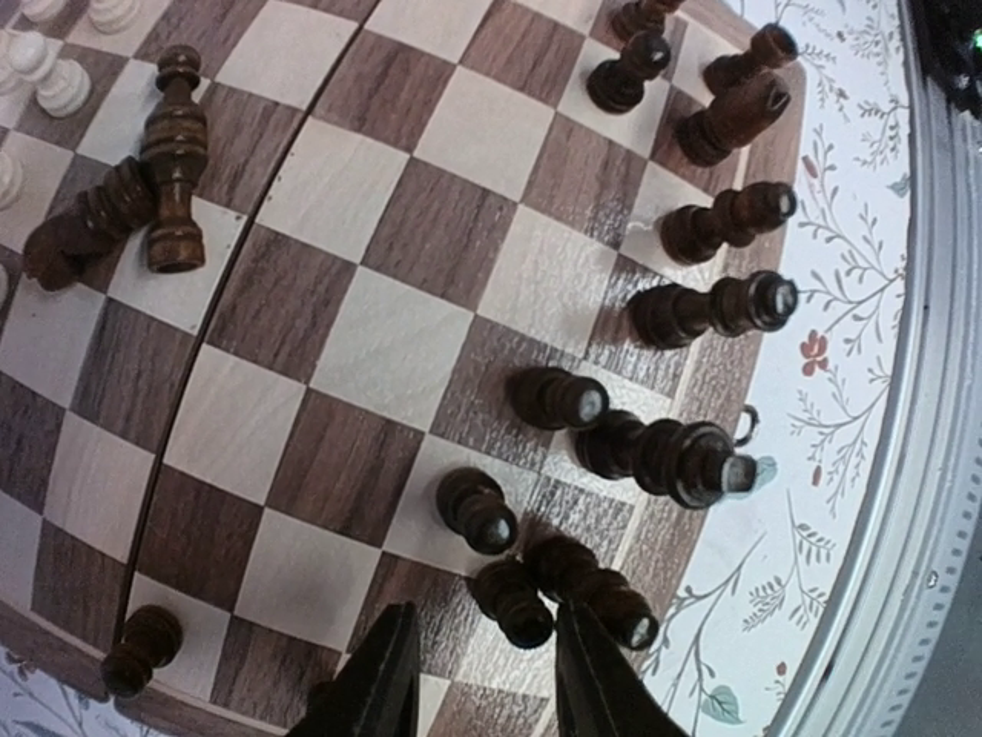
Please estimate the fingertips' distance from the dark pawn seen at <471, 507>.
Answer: The fingertips are 2.4 centimeters from the dark pawn seen at <471, 507>.
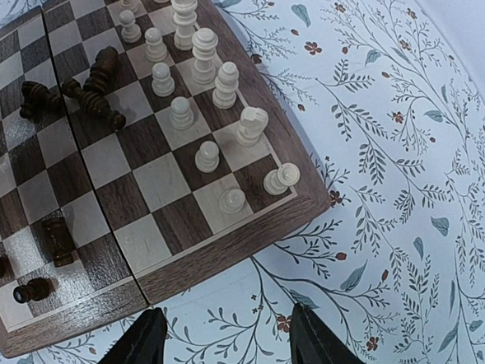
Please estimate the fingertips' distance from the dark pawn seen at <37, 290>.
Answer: The fingertips are 13.8 centimeters from the dark pawn seen at <37, 290>.
